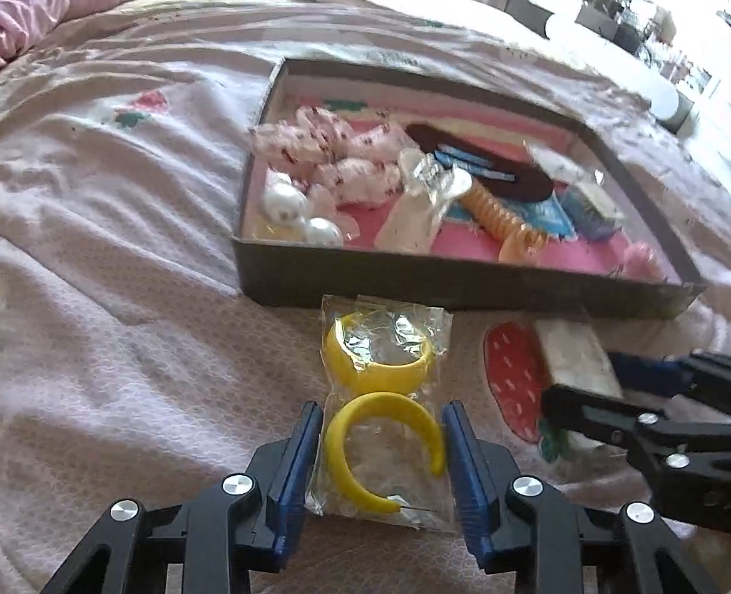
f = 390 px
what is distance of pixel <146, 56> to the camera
That's 331mm.

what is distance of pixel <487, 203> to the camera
That's 221mm.

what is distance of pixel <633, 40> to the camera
That's 1388mm.

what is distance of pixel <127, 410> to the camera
That's 111mm.

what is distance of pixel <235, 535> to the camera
That's 63mm.

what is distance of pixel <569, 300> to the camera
That's 184mm.

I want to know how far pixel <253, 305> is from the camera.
Estimated at 153mm.

